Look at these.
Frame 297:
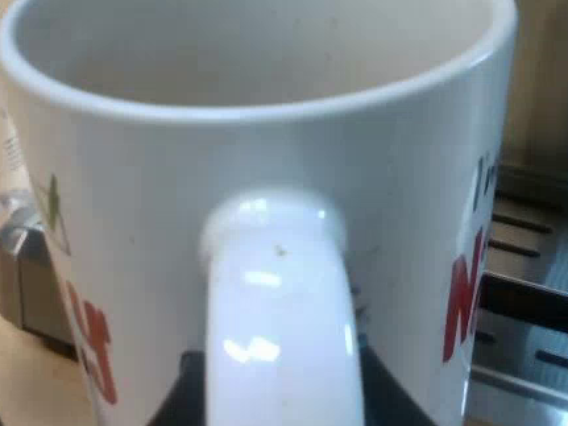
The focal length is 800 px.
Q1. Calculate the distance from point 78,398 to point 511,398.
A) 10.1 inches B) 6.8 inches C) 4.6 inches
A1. B) 6.8 inches

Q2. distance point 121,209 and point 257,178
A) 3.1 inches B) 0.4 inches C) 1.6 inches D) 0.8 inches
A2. D) 0.8 inches

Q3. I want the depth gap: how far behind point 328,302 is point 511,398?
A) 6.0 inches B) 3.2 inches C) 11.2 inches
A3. A) 6.0 inches

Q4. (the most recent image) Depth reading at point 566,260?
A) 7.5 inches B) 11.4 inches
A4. B) 11.4 inches

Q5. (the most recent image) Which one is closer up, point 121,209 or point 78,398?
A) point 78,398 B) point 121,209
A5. B) point 121,209

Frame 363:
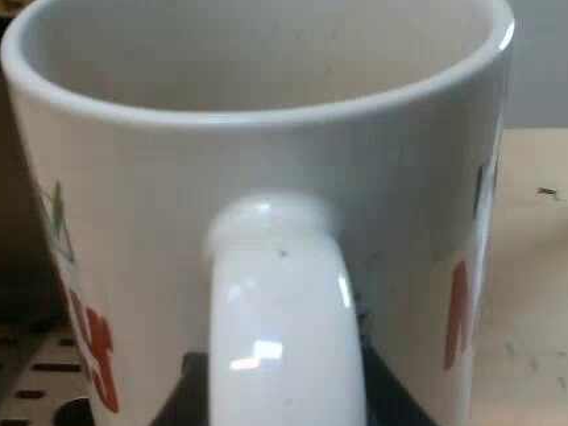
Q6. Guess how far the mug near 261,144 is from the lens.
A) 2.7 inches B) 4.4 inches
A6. B) 4.4 inches

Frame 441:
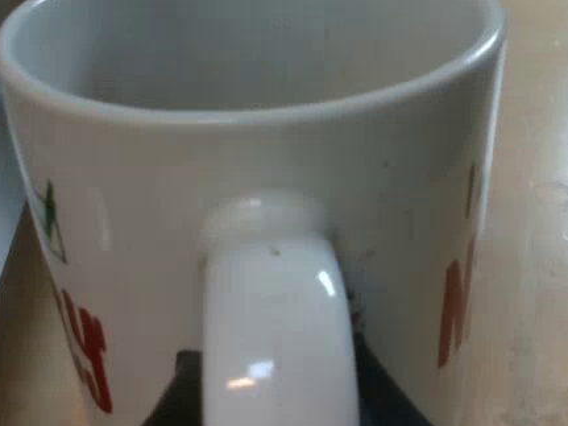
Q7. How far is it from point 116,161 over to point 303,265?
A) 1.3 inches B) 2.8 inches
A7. A) 1.3 inches

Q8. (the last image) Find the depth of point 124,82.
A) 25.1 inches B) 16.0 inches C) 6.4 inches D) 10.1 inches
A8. C) 6.4 inches

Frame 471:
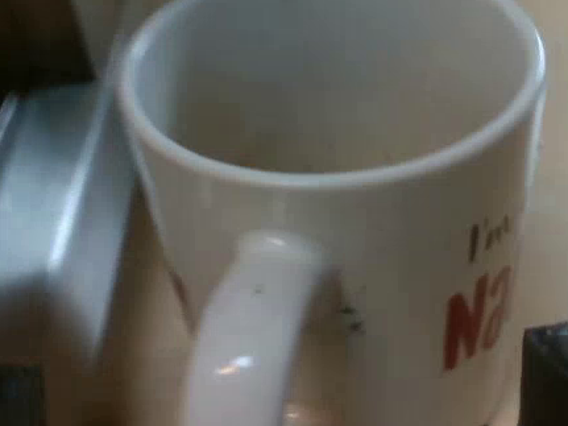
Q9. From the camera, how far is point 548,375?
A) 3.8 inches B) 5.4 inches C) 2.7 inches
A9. A) 3.8 inches

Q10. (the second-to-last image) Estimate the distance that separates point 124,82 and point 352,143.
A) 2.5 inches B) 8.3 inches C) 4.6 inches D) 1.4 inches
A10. A) 2.5 inches

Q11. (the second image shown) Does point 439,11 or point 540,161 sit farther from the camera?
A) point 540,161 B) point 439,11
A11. A) point 540,161

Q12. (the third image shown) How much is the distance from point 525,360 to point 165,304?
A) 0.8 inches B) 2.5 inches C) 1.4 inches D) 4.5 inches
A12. D) 4.5 inches

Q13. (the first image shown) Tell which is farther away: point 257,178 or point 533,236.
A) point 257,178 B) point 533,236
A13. B) point 533,236

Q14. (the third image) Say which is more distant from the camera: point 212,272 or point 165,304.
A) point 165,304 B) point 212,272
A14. A) point 165,304

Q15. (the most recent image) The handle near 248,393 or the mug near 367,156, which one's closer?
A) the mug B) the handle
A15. B) the handle

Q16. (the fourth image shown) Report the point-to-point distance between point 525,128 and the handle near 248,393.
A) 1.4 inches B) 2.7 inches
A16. B) 2.7 inches

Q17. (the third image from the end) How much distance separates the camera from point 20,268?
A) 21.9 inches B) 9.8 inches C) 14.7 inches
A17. C) 14.7 inches

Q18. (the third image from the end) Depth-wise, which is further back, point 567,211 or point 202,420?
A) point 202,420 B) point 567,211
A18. B) point 567,211

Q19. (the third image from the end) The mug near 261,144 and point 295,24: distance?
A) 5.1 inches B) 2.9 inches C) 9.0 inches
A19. B) 2.9 inches

